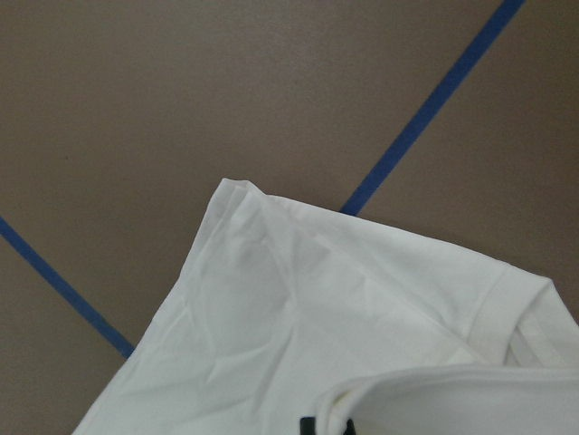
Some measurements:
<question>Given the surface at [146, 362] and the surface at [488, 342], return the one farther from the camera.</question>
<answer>surface at [146, 362]</answer>
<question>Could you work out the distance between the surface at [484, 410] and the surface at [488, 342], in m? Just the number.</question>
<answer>0.038</answer>
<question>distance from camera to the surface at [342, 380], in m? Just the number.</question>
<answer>0.249</answer>
